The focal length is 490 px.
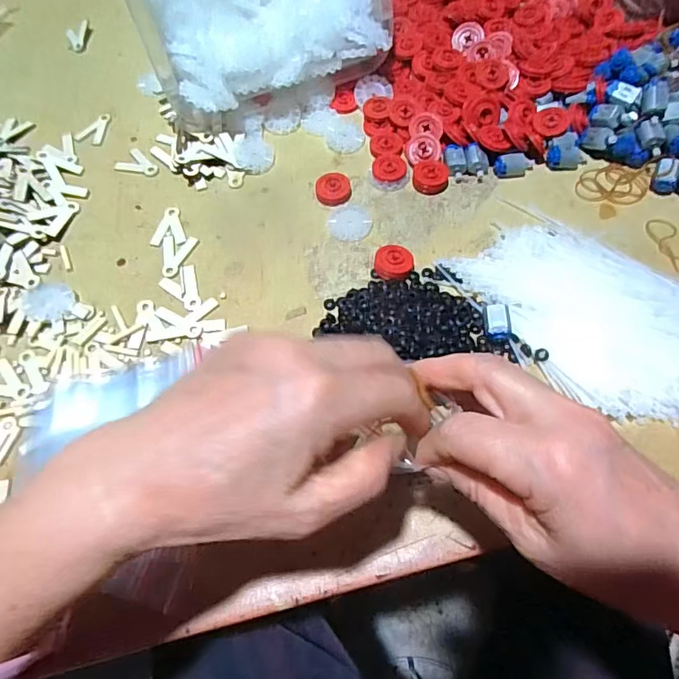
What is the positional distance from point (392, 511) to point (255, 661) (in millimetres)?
170

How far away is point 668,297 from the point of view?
15.08 inches

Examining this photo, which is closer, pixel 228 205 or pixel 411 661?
pixel 228 205

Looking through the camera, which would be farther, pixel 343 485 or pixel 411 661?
pixel 411 661

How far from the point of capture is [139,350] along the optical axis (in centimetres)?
39.2

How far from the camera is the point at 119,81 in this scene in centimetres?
54.3

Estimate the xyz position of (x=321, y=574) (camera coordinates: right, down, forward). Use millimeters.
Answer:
(-12, 150, 312)

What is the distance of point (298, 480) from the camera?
0.606 ft

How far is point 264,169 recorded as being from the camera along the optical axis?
47.6 centimetres

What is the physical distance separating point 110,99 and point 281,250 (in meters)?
0.29

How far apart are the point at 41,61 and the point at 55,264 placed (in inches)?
12.19

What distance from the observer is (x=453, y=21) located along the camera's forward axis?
52.0cm

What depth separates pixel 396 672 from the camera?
87.5cm

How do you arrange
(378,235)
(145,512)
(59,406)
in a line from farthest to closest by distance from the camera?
1. (378,235)
2. (59,406)
3. (145,512)

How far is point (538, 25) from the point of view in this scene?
1.730 ft

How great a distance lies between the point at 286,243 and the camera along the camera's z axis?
17.22 inches

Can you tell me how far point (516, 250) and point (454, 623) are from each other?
2.560ft

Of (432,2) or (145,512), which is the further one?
(432,2)

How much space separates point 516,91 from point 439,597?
85.5cm

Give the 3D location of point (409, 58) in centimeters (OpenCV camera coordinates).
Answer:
(7.4, -29.8, 51.6)

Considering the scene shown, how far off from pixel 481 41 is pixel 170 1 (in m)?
0.30

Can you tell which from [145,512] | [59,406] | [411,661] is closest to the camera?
[145,512]

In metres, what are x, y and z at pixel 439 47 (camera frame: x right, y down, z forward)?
(0.105, -0.305, 0.511)
